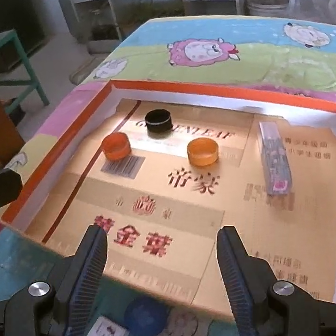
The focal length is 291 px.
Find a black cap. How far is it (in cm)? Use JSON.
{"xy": [159, 121], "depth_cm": 32.8}
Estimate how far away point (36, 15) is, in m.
2.429
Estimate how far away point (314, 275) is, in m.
0.186
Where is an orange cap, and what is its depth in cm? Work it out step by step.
Location: (116, 145)
Edge pixels: (112, 132), (119, 162)
Size in pixels = sqrt((119 - 112)^2 + (162 - 132)^2) = 31 px
Actual size: about 3.4 cm
Depth = focal length * actual size / size in pixels = 291 * 3.4 / 31 = 31.9 cm
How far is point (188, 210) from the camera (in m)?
0.247
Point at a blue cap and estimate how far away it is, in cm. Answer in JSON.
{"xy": [146, 314], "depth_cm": 18.3}
